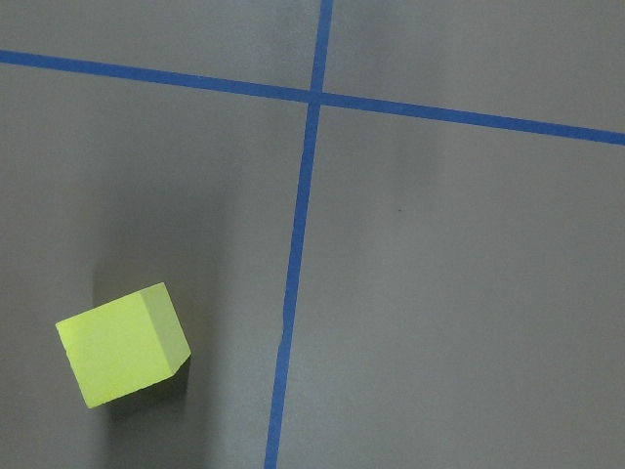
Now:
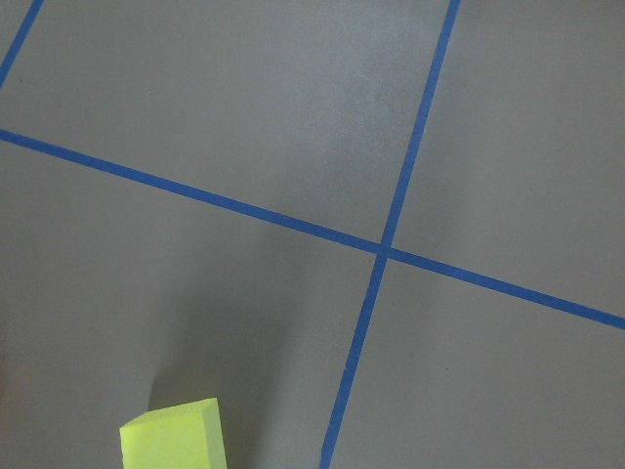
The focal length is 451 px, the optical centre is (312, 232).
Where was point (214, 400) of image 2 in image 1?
[161, 285]
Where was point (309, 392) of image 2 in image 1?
[259, 259]
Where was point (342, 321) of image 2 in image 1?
[282, 181]
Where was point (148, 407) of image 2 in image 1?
[94, 305]
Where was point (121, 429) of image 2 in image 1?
[58, 324]
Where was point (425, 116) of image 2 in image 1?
out of view
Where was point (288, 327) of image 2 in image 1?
[225, 198]
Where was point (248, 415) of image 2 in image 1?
[201, 294]
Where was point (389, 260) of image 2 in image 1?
[322, 106]
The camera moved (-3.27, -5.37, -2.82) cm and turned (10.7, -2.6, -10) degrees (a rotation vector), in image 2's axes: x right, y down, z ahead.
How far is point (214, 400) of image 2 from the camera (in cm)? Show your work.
Match in image 1: (161, 285)
Lens distortion: small
Without the rotation = (161, 285) rotated by (-10.7, 2.6, 10) degrees = (164, 345)
Disparity in y = 345 − 400 = -55 px
Pixels from centre = 345 − 232 = 113 px
Depth = (focal length × move down − pixels from centre × move ahead) ÷ disparity = (451 × (-5.37) − 113 × (-2.82)) ÷ (-55) = (-2421.87 − (-318.66)) ÷ (-55) = -2103.21 ÷ (-55) = 38.2 cm
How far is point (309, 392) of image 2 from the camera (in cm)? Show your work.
Match in image 1: (259, 259)
Lens distortion: small
Without the rotation = (259, 259) rotated by (-10.7, 2.6, 10) degrees = (267, 337)
Disparity in y = 337 − 392 = -55 px
Pixels from centre = 337 − 232 = 105 px
Depth = (focal length × move down − pixels from centre × move ahead) ÷ disparity = (451 × (-5.37) − 105 × (-2.82)) ÷ (-55) = (-2421.87 − (-296.1)) ÷ (-55) = -2125.77 ÷ (-55) = 38.7 cm
